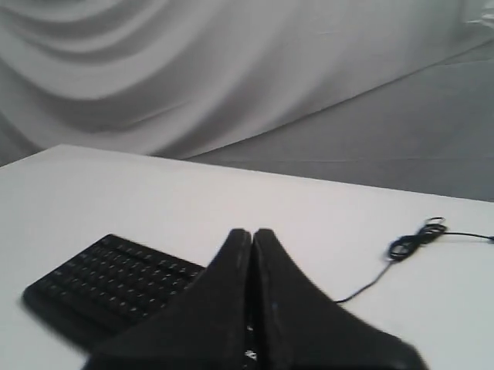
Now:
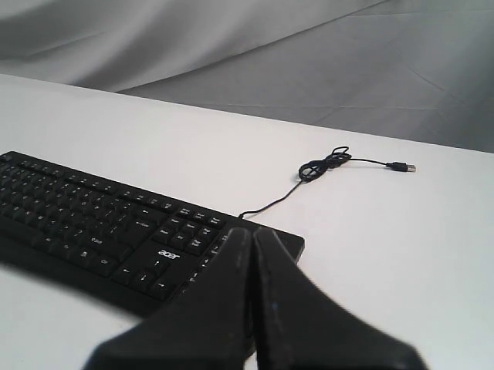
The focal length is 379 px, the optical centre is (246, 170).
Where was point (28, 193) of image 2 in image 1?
[124, 279]
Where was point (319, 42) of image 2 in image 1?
[401, 93]
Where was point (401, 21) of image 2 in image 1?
out of view
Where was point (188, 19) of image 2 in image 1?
[266, 84]
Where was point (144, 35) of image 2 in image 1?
[225, 101]
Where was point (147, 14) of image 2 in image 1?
[228, 83]
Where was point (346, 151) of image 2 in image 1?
[442, 222]
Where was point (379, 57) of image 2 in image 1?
[471, 104]
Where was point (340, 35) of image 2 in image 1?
[424, 85]
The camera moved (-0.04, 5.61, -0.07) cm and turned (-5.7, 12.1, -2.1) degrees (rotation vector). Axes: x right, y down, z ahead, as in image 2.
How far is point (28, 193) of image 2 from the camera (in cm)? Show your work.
Same point in image 1: (124, 279)
Lens distortion: small
Corrected for the turn = (124, 279) rotated by (5.7, -12.1, 2.1) degrees = (28, 241)
Shift in y = 241 - 193 = 48 px
Pixels from centre = 241 - 170 = 71 px
Depth = (focal length * move down - pixels from centre * move ahead) / shift = (379 * 5.61 - 71 * (-0.07)) / 48 = (2126.19 - (-4.97)) / 48 = 2131.16 / 48 = 44.4 cm
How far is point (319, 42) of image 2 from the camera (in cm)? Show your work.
Same point in image 1: (401, 93)
Lens distortion: small
Corrected for the turn = (401, 93) rotated by (5.7, -12.1, 2.1) degrees = (320, 63)
Shift in y = 63 - 42 = 21 px
Pixels from centre = 63 - 170 = -107 px
Depth = (focal length * move down - pixels from centre * move ahead) / shift = (379 * 5.61 - (-107) * (-0.07)) / 21 = (2126.19 - 7.49) / 21 = 2118.7 / 21 = 100.9 cm
